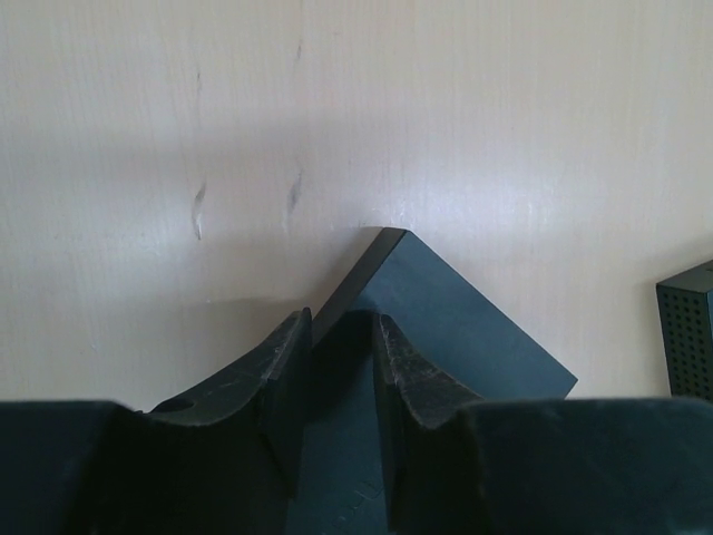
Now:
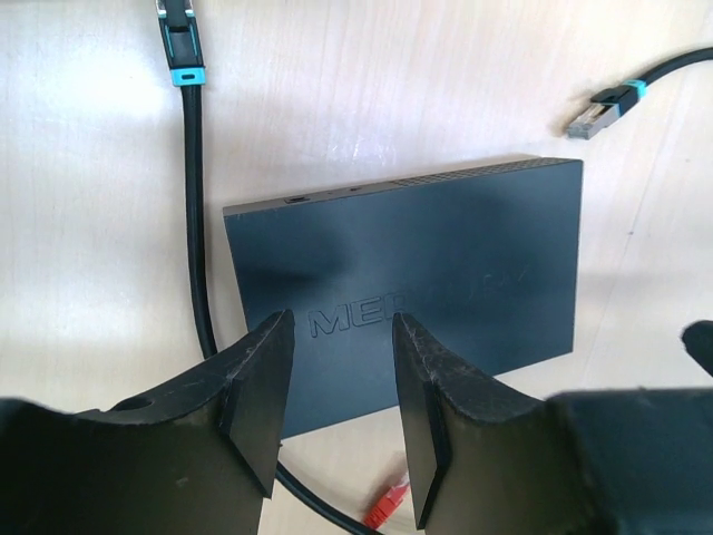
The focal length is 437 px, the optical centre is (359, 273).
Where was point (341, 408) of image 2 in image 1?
out of view
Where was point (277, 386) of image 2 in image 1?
on the gripper
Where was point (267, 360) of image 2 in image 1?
on the gripper
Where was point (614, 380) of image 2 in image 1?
out of view
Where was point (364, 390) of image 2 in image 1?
out of view
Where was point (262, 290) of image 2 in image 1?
out of view
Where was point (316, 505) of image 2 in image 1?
out of view
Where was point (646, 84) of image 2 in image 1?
out of view
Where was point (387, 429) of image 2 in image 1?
out of view
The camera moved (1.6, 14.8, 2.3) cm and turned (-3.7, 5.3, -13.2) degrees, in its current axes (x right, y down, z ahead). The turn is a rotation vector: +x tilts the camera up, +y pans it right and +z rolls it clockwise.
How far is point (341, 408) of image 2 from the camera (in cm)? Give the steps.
In image 1: out of view, so can't triangulate
Depth by eye ≈ 19.3 cm
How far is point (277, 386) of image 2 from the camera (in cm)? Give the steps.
In image 1: it moves with the camera, so can't triangulate
Depth by eye ≈ 12.2 cm
